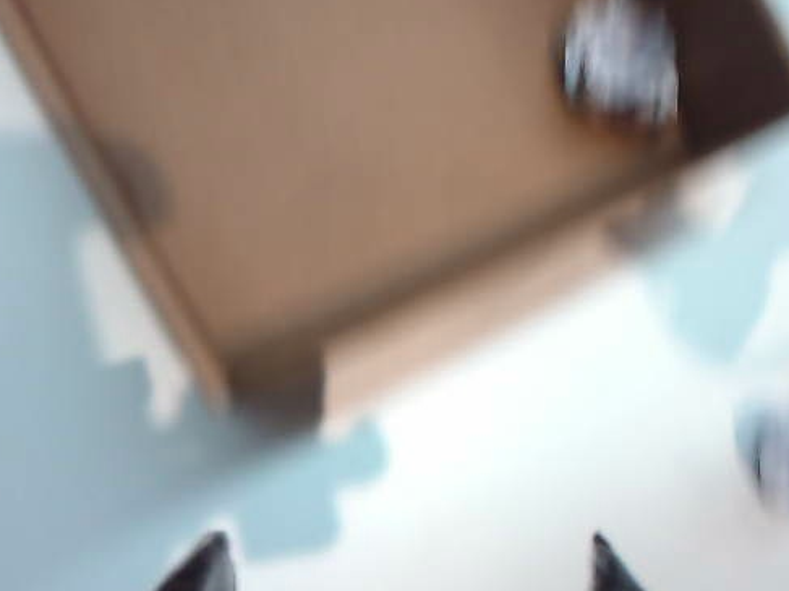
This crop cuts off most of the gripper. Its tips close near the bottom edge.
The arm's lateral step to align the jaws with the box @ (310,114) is 4.9 cm left.
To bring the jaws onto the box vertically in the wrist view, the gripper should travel 0.6 cm up.
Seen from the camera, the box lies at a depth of 24.3 cm.
